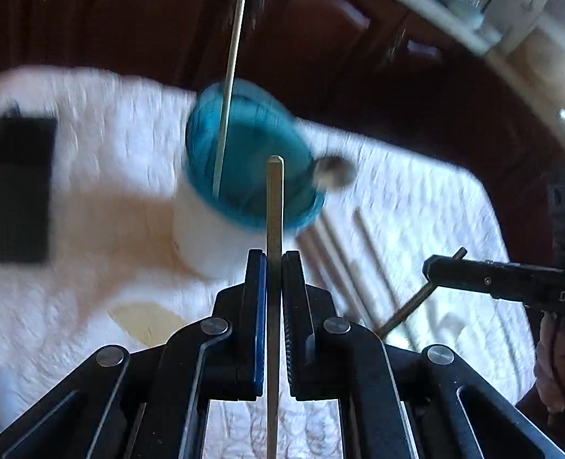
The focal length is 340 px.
What's the z-distance of point (x=482, y=100) from the camera (m)? A rough figure will do. Reply in plain English. -> In this image, the depth of point (x=482, y=100) is roughly 0.89 meters.
Tell me by how much point (x=381, y=209) is farther from the camera than point (x=16, y=260). [m] A rough figure will do. Reply in plain English. -> Relative to point (x=16, y=260), point (x=381, y=209) is further back by 0.27 meters.
Checking: how far is point (x=24, y=185) from my camera right now (m)? A rough figure will do. Reply in plain English. -> The camera is separated from point (x=24, y=185) by 0.25 meters.
For my depth test, please say which of point (x=354, y=309) and point (x=96, y=231) is the farther object. Reply in plain English. -> In terms of distance to the camera, between point (x=354, y=309) and point (x=96, y=231) the larger belongs to point (x=354, y=309).
Camera-to-point (x=18, y=25) range (m)? A rough figure will do. Reply in plain English. -> Looking through the camera, point (x=18, y=25) is about 0.42 meters away.
